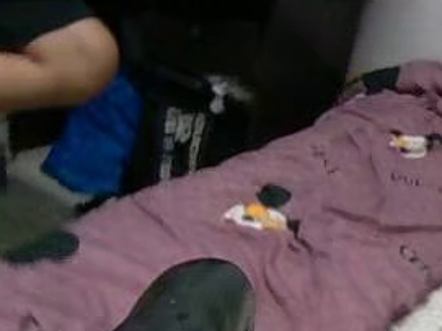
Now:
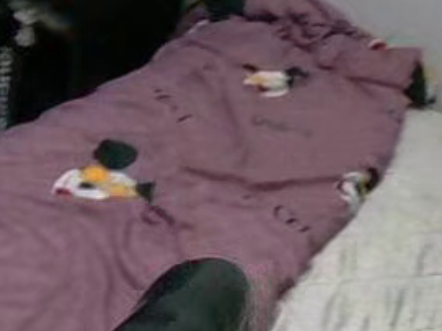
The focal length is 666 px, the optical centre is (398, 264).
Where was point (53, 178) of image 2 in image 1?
[223, 210]
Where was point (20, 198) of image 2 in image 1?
[197, 223]
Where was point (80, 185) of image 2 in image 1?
[243, 216]
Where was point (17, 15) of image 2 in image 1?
[213, 88]
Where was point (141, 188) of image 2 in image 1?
[290, 223]
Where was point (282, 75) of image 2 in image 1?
[423, 140]
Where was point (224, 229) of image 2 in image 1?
[354, 259]
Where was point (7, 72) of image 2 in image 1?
[200, 133]
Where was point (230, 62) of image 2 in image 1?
[379, 128]
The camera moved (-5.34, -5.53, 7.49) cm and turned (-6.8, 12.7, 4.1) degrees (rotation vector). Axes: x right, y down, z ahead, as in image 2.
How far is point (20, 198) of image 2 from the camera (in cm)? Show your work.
Same point in image 1: (197, 223)
Lens distortion: small
With the camera's turn undone = (197, 223) rotated by (6.8, -12.7, -4.1) degrees = (11, 156)
Parallax in y = 156 - 198 = -42 px
Pixels from centre = 156 - 264 = -108 px
Depth = (focal length × move down - pixels from centre × move ahead) / parallax = (666 × (-5.53) - (-108) × 7.49) / (-42) = (-3682.98 - (-808.92)) / (-42) = -2874.06 / (-42) = 68.4 cm
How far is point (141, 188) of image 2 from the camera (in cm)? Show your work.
Same point in image 1: (290, 223)
Lens distortion: small
With the camera's turn undone = (290, 223) rotated by (6.8, -12.7, -4.1) degrees = (121, 151)
Parallax in y = 151 - 188 = -37 px
Pixels from centre = 151 - 264 = -113 px
Depth = (focal length × move down - pixels from centre × move ahead) / parallax = (666 × (-5.53) - (-113) × 7.49) / (-37) = (-3682.98 - (-846.37)) / (-37) = -2836.61 / (-37) = 76.7 cm
